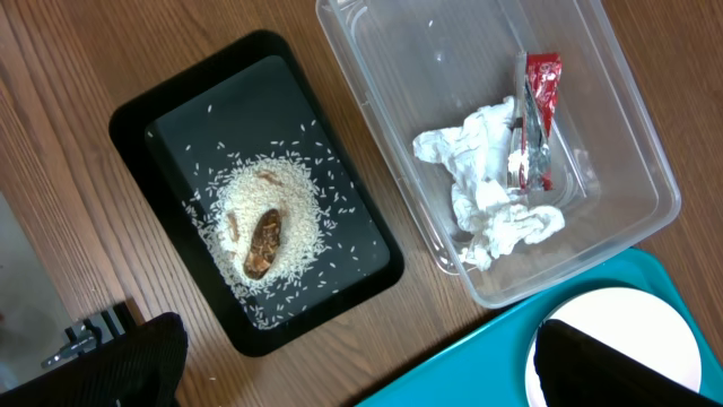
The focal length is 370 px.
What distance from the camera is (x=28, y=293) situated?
378mm

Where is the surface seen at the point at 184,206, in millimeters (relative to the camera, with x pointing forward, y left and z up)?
(374, 182, -2)

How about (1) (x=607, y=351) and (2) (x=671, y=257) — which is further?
(2) (x=671, y=257)

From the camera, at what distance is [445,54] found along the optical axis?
1.232 feet

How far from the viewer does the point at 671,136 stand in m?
0.395

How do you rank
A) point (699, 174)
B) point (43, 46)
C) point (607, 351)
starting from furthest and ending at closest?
point (699, 174), point (43, 46), point (607, 351)

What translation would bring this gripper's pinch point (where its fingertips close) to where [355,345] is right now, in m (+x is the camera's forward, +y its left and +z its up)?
(0.301, 0.007, -0.118)

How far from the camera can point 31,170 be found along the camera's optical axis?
36.8cm

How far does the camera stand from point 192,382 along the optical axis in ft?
1.286

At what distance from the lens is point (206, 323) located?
1.271 feet

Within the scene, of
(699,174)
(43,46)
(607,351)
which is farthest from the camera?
(699,174)

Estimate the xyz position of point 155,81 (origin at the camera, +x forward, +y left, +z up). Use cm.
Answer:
(36.5, 20.8, 12.3)

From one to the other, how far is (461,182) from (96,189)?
0.368m

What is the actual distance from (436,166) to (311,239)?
0.491ft

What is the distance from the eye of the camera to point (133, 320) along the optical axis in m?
0.384

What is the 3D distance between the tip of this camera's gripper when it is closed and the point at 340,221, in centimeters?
29.0

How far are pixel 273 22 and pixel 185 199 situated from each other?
0.200 m

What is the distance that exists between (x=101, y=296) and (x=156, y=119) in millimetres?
194

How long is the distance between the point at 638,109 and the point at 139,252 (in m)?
0.475

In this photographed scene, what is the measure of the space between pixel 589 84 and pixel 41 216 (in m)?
0.547

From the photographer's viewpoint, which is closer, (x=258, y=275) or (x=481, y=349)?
(x=258, y=275)

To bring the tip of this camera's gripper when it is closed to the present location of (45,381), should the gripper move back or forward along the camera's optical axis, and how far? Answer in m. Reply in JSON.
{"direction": "back", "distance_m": 0.036}

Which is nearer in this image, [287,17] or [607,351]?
[607,351]

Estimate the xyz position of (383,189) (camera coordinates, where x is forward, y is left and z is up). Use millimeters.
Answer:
(384, -22, 16)

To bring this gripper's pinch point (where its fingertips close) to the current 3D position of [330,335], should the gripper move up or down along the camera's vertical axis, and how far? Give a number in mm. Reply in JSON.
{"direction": "down", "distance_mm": 107}

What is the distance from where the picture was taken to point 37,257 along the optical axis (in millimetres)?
373

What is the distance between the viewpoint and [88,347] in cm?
37.1
